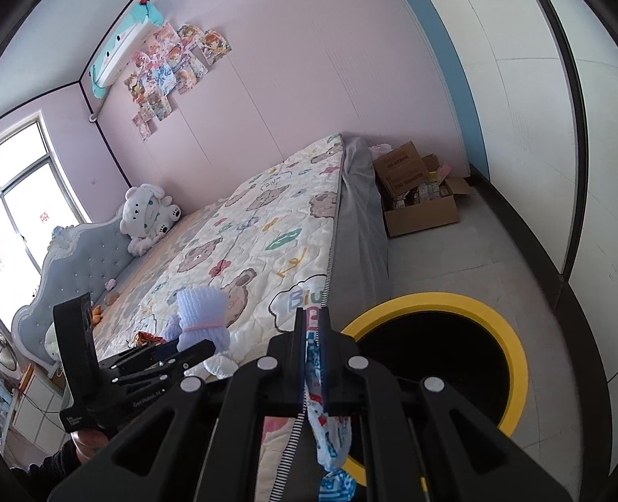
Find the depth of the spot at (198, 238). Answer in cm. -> 116.5 centimeters.
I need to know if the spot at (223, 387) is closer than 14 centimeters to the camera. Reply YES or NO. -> YES.
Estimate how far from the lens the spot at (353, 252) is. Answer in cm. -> 55.8 centimeters.
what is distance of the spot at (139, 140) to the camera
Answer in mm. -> 1796 millimeters.
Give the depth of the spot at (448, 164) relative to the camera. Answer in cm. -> 138.8 centimeters.
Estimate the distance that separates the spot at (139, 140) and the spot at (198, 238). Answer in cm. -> 161.2 centimeters.
